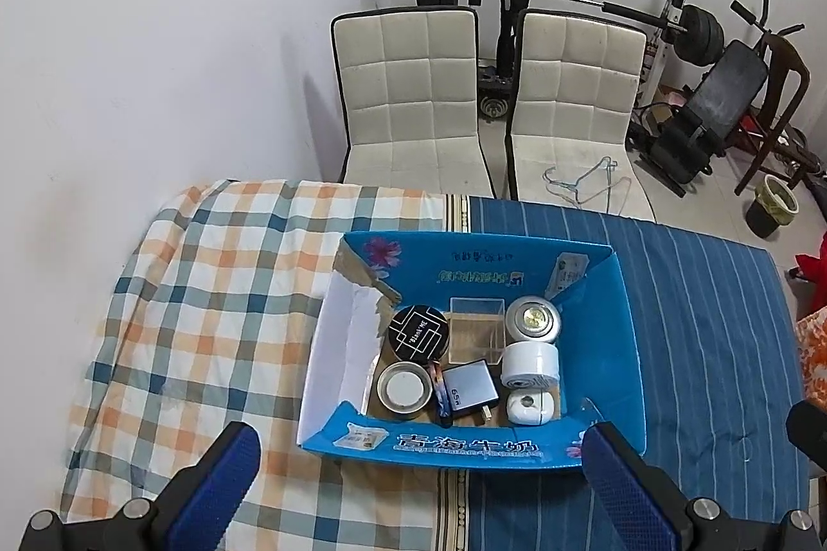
After mirroring the image left-to-right, is the checked cloth at (211, 322) on the right or left side? Right
Where would the checked cloth at (211, 322) land, bottom or top, once the image is given a quarter-turn counterclockwise? Bottom
If the photo were mistakenly rotated 180 degrees and then flipped top-to-bottom, which side of centre would the blue cardboard box at (615, 322) be on, right or left? Left
